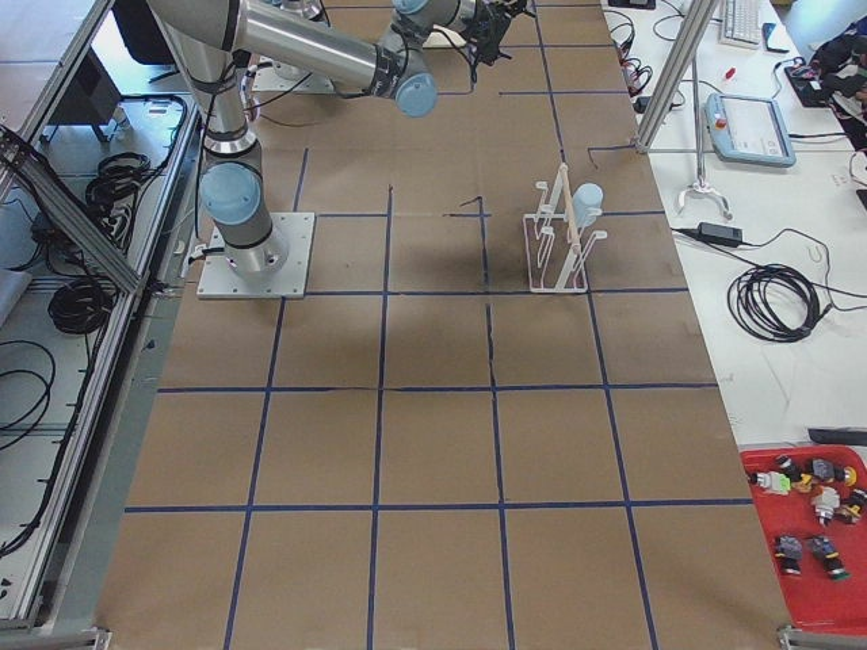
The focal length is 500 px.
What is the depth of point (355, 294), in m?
1.182
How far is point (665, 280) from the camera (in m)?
1.187
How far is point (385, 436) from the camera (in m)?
1.014
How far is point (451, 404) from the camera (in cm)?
104.5
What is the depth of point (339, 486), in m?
0.964
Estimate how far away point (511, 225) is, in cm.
127.8
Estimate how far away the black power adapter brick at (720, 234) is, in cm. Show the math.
Edges: (698, 230), (743, 237)
Actual size: about 11.8 cm
Size in the image = sqrt((743 - 698)^2 + (237 - 230)^2) = 46 px
Distance from the camera = focal length * actual size / size in the image = 500 * 11.8 / 46 = 128.3 cm
